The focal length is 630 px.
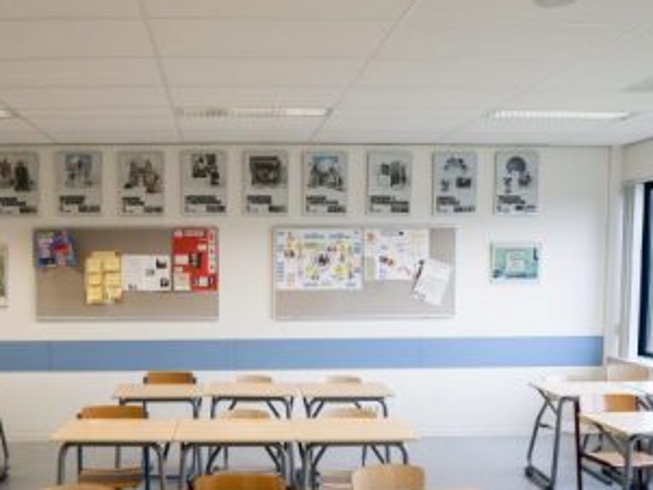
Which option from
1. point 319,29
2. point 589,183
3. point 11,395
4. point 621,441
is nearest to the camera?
point 319,29

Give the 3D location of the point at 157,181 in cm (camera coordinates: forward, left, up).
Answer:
(608, 168, 61)

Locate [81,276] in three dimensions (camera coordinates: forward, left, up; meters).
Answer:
(5.97, 2.45, -0.32)

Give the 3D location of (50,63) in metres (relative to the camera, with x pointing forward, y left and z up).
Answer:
(3.66, 1.63, 1.06)

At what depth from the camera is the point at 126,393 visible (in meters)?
4.72

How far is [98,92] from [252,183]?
7.19 ft

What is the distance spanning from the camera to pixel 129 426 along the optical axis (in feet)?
12.1

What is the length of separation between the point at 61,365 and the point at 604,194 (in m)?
5.77

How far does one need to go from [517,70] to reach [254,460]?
148 inches

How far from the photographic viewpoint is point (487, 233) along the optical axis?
671 centimetres

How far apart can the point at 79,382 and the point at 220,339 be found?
58.6 inches

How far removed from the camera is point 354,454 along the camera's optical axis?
5.86 m

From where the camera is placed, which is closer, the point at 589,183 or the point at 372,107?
the point at 372,107

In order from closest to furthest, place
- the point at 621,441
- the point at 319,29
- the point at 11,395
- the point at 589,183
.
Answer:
the point at 319,29, the point at 621,441, the point at 11,395, the point at 589,183

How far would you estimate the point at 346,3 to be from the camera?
3.08 m

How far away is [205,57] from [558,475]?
14.4 feet

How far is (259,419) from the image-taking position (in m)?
3.98

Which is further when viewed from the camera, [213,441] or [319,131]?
[319,131]

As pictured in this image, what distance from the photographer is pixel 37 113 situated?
4.79 meters

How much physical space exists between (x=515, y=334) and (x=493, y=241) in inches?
39.0

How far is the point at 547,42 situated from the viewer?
12.3ft

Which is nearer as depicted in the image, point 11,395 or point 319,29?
point 319,29

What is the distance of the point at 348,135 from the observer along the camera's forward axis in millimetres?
6075
